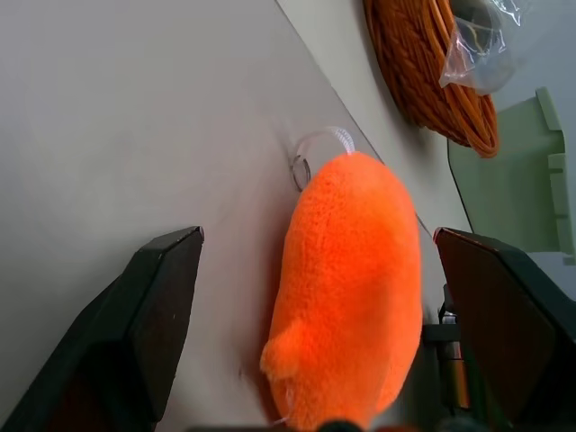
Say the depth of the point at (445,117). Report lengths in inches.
12.0 in

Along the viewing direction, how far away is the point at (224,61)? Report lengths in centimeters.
12.9 cm

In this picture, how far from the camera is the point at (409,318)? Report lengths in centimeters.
12.6 cm

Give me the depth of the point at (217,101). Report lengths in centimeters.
12.2 cm

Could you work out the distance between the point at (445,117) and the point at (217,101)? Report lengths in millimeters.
247 mm

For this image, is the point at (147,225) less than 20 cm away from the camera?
Yes

